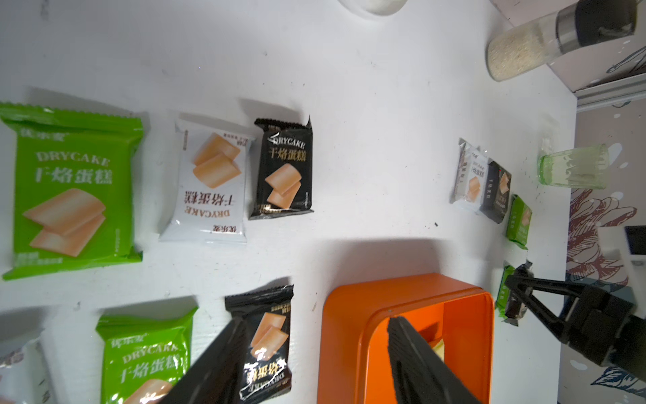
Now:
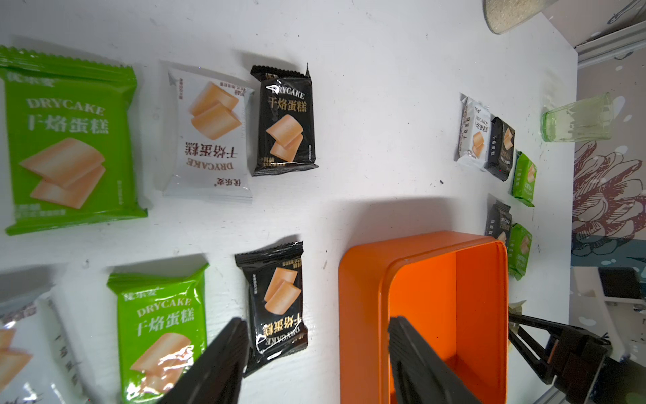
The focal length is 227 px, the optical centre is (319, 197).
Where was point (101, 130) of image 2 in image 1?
[105, 180]
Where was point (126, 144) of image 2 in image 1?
[127, 193]
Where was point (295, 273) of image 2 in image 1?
[283, 318]
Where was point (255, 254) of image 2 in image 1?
[245, 296]
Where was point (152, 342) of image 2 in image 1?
[135, 389]
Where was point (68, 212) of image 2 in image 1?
[64, 260]
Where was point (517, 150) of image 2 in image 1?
[513, 194]
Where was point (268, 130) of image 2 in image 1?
[267, 179]
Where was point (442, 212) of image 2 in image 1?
[435, 254]
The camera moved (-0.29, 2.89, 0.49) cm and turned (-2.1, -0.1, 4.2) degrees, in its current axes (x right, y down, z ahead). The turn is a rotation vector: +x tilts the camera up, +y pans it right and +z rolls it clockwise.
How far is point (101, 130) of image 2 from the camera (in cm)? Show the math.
In image 1: (105, 180)
Lens distortion: small
Without the rotation = (105, 180) rotated by (2.1, 0.1, -4.2) degrees = (104, 187)
Parallax in y = 187 − 130 = 57 px
Pixels from centre = 187 − 197 = -10 px
Depth = (focal length × move down − pixels from centre × move ahead) ÷ parallax = (227 × 2.89 − (-10) × 0.49) ÷ 57 = (656.03 − (-4.9)) ÷ 57 = 660.93 ÷ 57 = 11.6 cm
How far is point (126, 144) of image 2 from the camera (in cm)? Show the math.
In image 1: (127, 193)
Lens distortion: small
Without the rotation = (127, 193) rotated by (2.1, 0.1, -4.2) degrees = (128, 199)
Parallax in y = 199 − 144 = 55 px
Pixels from centre = 199 − 197 = 2 px
Depth = (focal length × move down − pixels from centre × move ahead) ÷ parallax = (227 × 2.89 − 2 × 0.49) ÷ 55 = (656.03 − 0.98) ÷ 55 = 655.05 ÷ 55 = 11.9 cm
